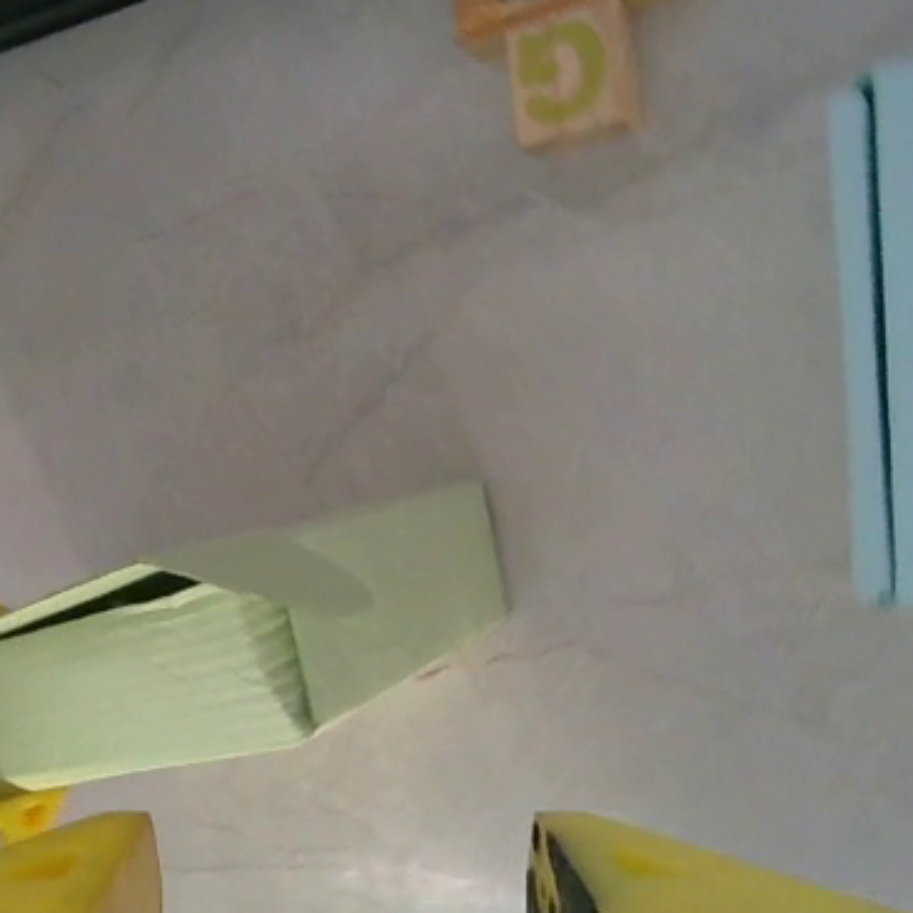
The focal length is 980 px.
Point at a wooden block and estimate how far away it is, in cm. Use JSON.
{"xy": [572, 61], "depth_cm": 24.3}
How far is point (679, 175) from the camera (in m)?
0.244
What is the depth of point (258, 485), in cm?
32.3
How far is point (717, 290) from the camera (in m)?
0.241
